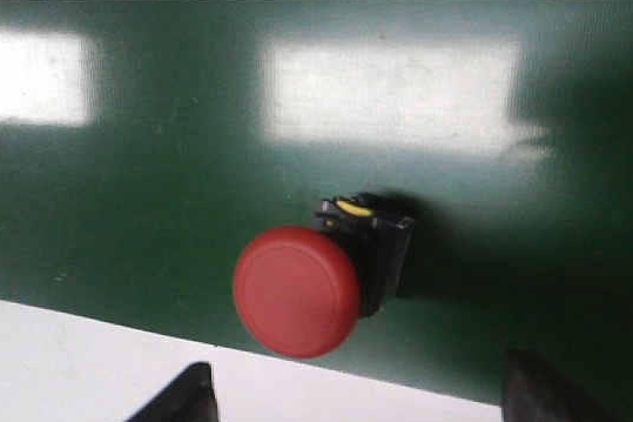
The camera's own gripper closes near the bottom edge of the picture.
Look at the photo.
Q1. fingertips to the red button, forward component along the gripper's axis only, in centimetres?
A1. around 5.6 cm

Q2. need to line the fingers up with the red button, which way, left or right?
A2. left

